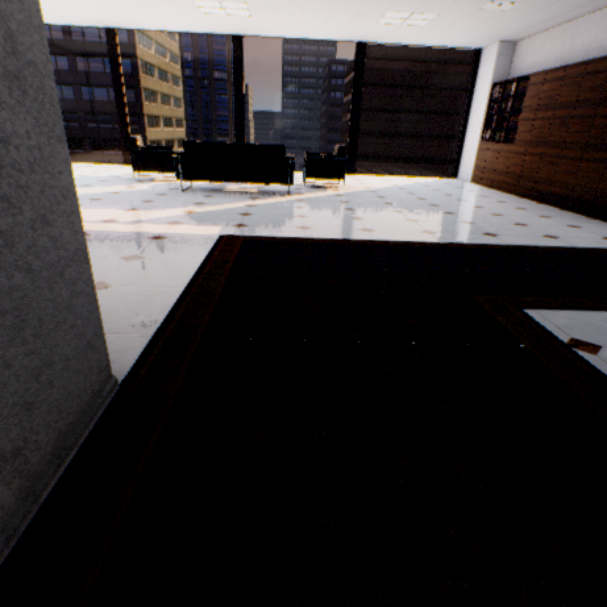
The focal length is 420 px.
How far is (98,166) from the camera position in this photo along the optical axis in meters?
11.2

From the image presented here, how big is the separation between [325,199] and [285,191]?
1087mm

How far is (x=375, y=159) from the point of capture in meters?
66.1

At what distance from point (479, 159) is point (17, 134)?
37.2ft

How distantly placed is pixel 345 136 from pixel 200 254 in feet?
270

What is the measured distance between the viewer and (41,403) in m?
1.22

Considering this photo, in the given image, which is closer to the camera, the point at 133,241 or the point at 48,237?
the point at 48,237

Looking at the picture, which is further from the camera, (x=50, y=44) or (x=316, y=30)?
(x=50, y=44)

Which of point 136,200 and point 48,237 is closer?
point 48,237

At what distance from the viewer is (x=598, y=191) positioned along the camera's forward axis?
661cm

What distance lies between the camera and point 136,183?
8312 millimetres

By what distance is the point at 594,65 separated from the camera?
6.98 m

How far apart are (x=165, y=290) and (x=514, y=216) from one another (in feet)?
18.5

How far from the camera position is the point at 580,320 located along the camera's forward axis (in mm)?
2733

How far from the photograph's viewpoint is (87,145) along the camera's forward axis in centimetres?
6611

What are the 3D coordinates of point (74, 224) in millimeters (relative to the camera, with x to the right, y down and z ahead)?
(-771, -258, 1457)

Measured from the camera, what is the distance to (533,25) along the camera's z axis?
346 inches

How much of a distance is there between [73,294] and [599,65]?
837cm

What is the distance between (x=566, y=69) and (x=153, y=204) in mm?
7255

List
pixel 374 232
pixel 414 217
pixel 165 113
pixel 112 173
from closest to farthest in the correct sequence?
pixel 374 232
pixel 414 217
pixel 112 173
pixel 165 113

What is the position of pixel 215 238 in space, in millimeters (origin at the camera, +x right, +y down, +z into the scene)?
(-905, -638, 4411)

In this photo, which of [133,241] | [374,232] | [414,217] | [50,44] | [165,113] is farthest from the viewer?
[165,113]

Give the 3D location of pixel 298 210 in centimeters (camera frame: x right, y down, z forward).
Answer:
(-8, -132, 629)
